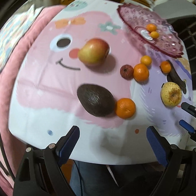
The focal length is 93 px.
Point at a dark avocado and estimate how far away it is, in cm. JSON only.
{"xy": [95, 99], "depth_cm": 15.8}
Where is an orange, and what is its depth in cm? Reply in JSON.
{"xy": [125, 108], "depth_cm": 18.5}
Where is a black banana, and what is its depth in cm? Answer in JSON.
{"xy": [175, 77], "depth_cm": 25.3}
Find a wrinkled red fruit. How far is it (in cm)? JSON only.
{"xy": [126, 71], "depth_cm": 20.6}
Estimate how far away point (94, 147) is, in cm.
19.6
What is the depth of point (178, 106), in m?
0.279
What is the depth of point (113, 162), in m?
0.204
